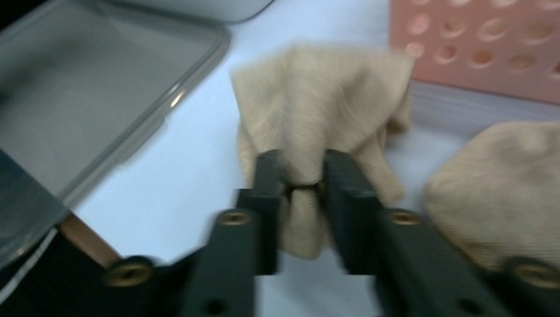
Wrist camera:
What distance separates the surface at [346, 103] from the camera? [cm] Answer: 9.7 cm
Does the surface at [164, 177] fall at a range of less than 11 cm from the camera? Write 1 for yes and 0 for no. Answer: 0
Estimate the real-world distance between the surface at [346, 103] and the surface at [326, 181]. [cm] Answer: 2.8 cm
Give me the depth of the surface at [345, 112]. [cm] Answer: 9.7 cm
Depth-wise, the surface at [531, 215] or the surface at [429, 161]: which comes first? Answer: the surface at [531, 215]
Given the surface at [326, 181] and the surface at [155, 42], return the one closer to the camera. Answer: the surface at [326, 181]
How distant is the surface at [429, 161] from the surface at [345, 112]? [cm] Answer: 6.4 cm
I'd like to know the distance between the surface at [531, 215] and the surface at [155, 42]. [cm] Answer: 28.2 cm
